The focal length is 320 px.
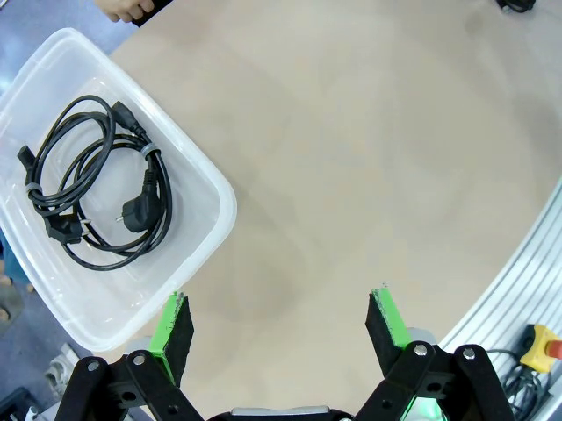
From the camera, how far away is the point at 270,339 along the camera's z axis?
0.347 meters

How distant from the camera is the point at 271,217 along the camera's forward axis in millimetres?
356

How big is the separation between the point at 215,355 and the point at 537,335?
572mm

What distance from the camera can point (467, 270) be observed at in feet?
1.127

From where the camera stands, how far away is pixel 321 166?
1.174 ft

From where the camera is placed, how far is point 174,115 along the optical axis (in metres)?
0.369

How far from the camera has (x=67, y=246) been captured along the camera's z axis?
316 millimetres

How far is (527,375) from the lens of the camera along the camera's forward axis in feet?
1.447

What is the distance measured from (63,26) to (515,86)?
2.227 metres

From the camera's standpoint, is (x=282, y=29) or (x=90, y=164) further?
(x=282, y=29)

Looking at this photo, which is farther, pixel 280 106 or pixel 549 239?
pixel 549 239

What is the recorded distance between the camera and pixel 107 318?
0.304 metres

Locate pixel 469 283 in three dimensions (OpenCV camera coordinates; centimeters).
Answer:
(23.4, 8.4, 34.2)

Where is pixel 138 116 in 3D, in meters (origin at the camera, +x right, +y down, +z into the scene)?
(-0.176, -0.124, 0.353)

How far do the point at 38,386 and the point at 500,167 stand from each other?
214.1cm

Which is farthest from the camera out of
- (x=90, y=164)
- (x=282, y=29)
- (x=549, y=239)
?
(x=549, y=239)

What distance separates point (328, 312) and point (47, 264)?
0.316 metres
